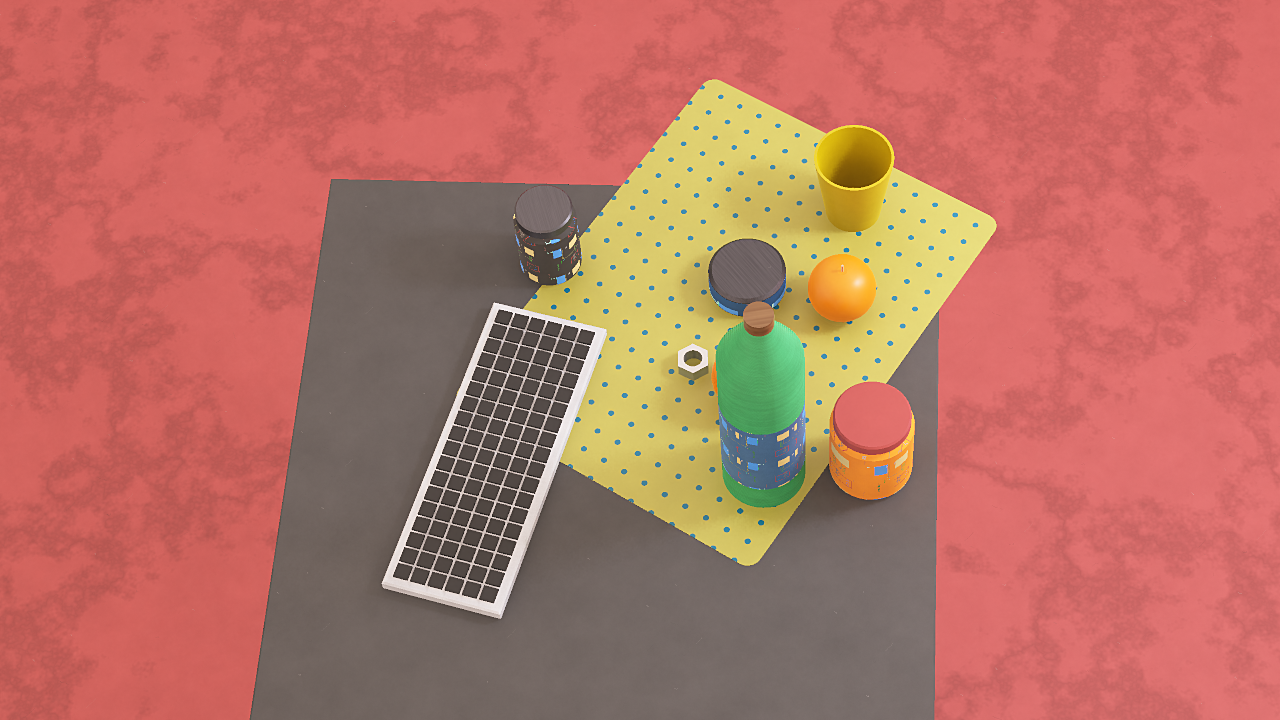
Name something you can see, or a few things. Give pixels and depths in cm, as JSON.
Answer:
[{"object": "keyboard", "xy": [495, 461], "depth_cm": 289.6}, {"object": "can", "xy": [746, 275], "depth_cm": 297.8}]

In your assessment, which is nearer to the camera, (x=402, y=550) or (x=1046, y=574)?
(x=402, y=550)

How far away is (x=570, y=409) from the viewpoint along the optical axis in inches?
115.24

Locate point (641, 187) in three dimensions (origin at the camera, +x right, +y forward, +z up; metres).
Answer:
(0.002, 3.089, 0.195)

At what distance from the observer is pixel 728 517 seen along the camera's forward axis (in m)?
2.865

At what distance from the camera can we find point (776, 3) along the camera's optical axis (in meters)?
4.334

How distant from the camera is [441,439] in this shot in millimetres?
2917

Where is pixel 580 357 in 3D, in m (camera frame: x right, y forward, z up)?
(-0.064, 2.957, 0.003)

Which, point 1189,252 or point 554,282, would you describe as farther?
point 1189,252

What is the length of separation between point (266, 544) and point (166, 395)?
301 millimetres

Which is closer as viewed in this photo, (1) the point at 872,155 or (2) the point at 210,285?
(1) the point at 872,155

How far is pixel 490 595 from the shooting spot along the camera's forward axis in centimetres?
281.4

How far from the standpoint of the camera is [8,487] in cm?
395.2

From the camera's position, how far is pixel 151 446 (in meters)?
3.975

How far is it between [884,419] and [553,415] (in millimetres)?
367

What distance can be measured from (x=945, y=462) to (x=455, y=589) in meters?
1.242

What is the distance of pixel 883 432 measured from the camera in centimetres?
278.3

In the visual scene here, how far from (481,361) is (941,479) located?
110.6 cm
